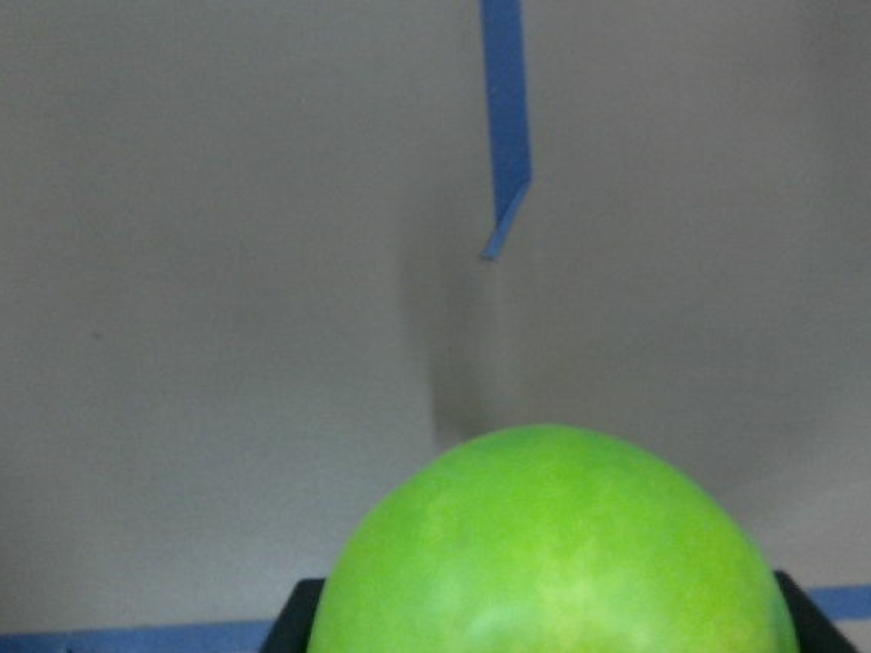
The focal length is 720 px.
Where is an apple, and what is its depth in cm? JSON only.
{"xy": [548, 567], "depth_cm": 12.6}
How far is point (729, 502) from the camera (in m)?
0.19
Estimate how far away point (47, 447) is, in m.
0.20
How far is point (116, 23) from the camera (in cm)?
17.9
